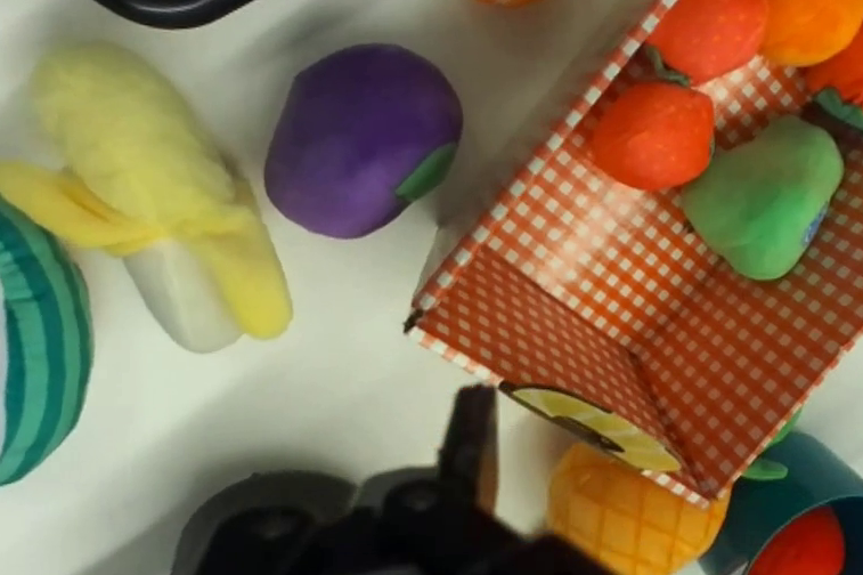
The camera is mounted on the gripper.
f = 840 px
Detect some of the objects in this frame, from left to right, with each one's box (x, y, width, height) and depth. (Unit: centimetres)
- purple plush eggplant: [266, 44, 197, 194], 31.6 cm
- orange plush fruit: [591, 82, 124, 109], 36.3 cm
- green plush pear: [681, 116, 163, 165], 38.2 cm

